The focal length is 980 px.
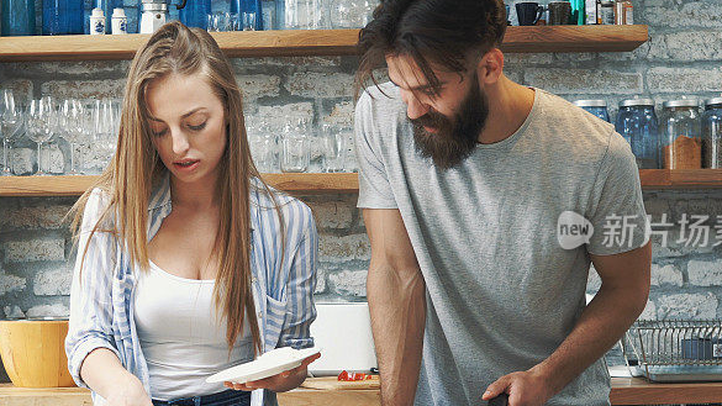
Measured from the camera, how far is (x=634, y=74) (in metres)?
3.67

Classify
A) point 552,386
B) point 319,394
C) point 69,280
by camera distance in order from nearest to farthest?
point 552,386 < point 319,394 < point 69,280

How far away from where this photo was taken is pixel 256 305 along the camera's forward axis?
76.9 inches

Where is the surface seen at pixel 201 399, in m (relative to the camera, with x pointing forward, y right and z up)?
(1.89, -0.31, -0.38)

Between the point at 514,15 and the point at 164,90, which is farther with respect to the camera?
the point at 514,15

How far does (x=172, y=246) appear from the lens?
1993 millimetres

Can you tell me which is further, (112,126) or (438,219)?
(112,126)

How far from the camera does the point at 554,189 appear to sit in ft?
6.40

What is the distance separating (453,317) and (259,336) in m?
0.39

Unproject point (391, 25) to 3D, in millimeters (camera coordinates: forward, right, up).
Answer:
(1757, 55, 317)

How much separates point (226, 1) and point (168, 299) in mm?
1997

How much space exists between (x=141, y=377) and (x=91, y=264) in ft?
0.79

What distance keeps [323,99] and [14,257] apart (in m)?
1.29

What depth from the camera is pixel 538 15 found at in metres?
3.50

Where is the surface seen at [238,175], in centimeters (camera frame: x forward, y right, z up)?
(200, -25, 6)

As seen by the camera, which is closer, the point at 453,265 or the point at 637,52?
the point at 453,265

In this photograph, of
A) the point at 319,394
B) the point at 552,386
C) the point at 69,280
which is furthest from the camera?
the point at 69,280

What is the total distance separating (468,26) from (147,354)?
2.93ft

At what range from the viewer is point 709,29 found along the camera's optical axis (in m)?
3.69

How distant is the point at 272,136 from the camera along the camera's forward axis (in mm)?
3358

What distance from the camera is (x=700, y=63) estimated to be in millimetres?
3685

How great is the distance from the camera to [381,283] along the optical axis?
201 centimetres

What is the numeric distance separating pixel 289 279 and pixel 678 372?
167 centimetres
